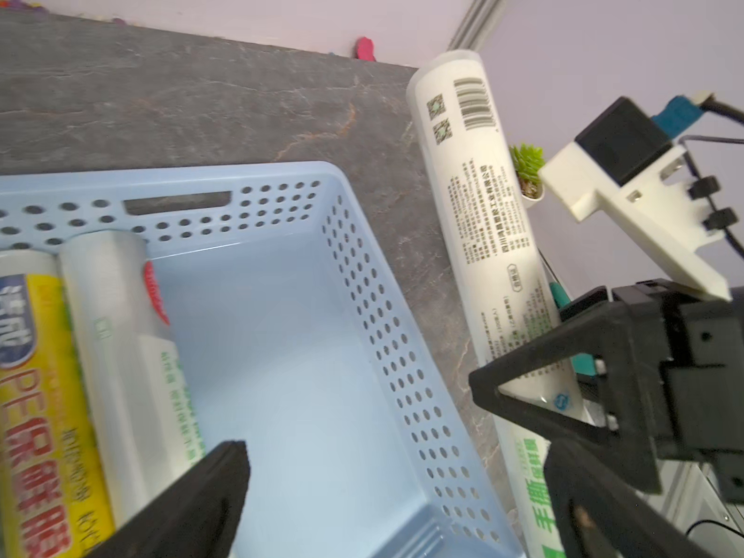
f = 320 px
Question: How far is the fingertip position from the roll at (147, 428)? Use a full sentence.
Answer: The roll at (147, 428) sits 173 mm from the gripper's fingertips.

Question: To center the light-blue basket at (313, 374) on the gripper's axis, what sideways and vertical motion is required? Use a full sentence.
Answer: In the gripper's frame, pointing the fingers straight at the light-blue basket at (313, 374) calls for a shift of 68 mm to the left and 112 mm down.

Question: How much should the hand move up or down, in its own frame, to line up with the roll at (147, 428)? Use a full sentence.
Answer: The up/down move of the end effector in its own frame that lines it up with the roll at (147, 428) is 71 mm down.

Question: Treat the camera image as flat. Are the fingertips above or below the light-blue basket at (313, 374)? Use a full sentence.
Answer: In the camera image, the fingertips are below the light-blue basket at (313, 374).

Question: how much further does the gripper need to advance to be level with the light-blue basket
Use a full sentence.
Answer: Along where the gripper points, the separation between its tips and the light-blue basket is 153 mm.

